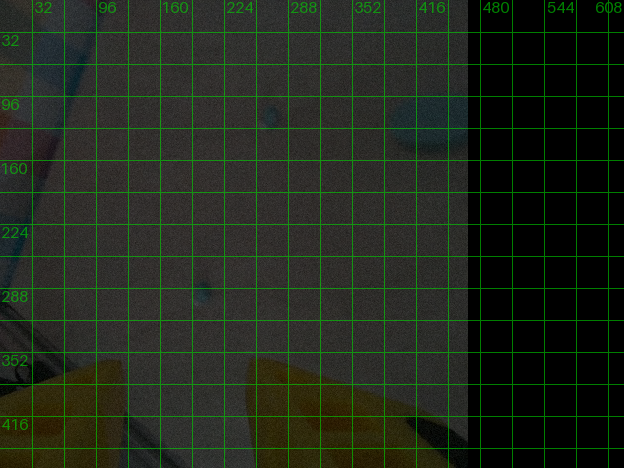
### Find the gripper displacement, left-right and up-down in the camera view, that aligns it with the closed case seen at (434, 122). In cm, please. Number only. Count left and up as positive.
[-19.7, 1.8]

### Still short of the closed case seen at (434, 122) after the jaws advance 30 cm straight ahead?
No

